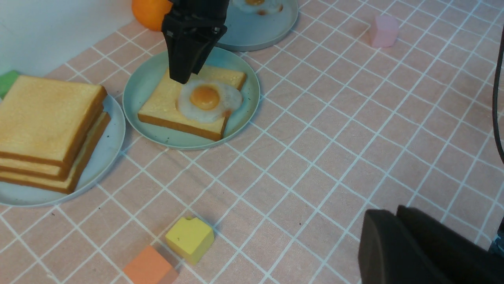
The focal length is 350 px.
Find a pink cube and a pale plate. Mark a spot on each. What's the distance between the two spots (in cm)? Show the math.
Pink cube: at (384, 30), depth ≈ 54.9 cm
Pale plate: at (18, 195), depth ≈ 42.8 cm
Offset across the image ≈ 53.7 cm
Depth offset = 54.9 − 42.8 = 12.1 cm
Total distance = √(offset across the image² + depth offset²) = √(53.7² + 12.1²) = 55.0 cm
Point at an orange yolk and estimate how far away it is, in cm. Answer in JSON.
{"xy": [205, 99], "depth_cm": 47.5}
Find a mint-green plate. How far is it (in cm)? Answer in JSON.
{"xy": [144, 80], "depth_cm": 52.5}
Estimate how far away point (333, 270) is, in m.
0.385
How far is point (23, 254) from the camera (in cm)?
39.2
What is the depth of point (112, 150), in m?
0.463
